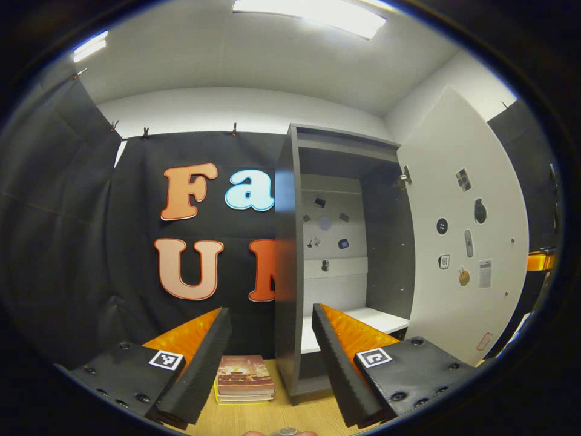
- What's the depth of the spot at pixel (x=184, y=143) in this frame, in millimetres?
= 851
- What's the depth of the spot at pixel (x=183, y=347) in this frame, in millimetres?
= 76
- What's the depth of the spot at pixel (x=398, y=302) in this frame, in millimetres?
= 484
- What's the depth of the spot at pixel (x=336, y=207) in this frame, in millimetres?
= 724
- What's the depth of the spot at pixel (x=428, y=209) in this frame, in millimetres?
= 416
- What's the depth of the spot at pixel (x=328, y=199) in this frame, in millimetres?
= 726
